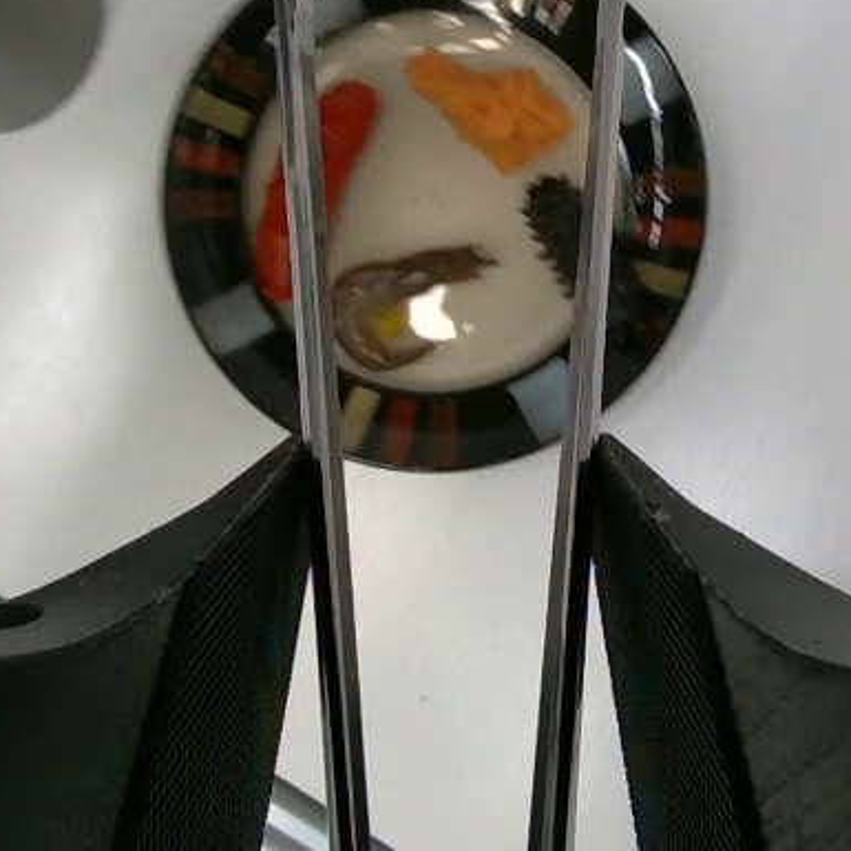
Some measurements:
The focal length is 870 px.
From the end effector fingertips to the plate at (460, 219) it is 9.0 inches.
